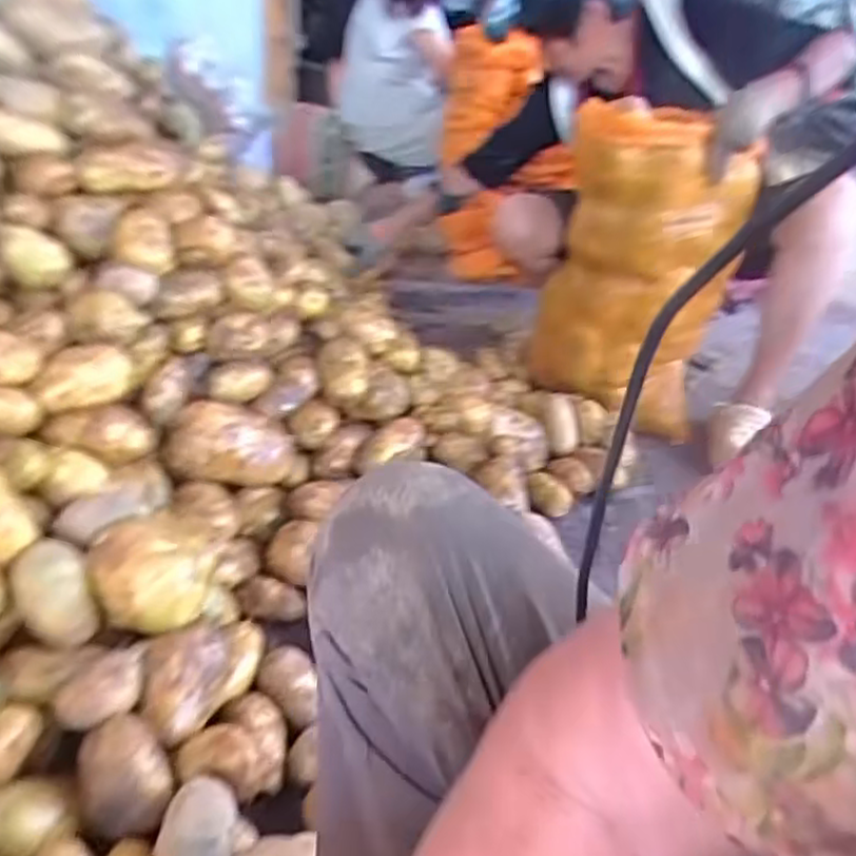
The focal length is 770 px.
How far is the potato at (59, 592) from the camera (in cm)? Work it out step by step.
Opposite edges: (54, 538), (54, 646)
Physical size ≈ 10.0 cm
Size in the image = 646 - 538 = 108 px
Depth = focal length * physical size / size in the image = 770 * 10.0 / 108 = 71.3 cm
